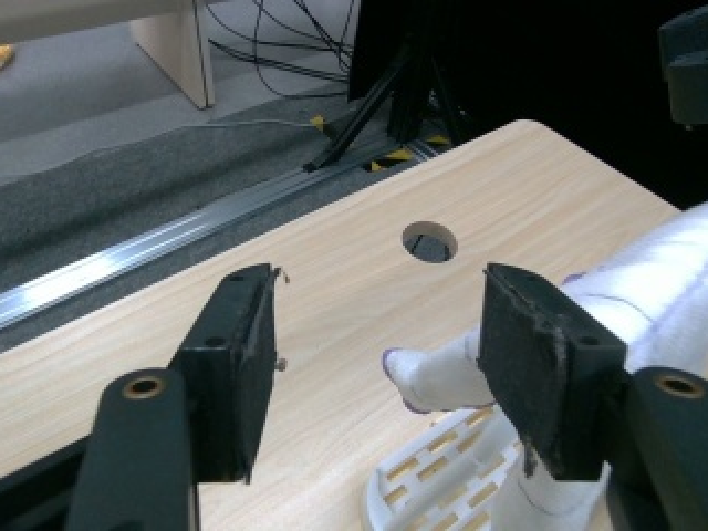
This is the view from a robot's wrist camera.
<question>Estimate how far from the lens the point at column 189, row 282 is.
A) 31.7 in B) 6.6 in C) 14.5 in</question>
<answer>C</answer>
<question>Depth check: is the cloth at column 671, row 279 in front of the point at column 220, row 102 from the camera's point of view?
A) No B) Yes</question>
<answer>B</answer>
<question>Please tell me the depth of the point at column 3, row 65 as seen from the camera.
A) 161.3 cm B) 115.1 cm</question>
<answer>A</answer>
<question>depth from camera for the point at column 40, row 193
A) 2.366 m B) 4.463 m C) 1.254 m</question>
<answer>C</answer>
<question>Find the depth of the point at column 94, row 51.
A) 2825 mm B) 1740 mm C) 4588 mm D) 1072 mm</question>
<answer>B</answer>
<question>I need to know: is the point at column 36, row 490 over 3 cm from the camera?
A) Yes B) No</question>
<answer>A</answer>
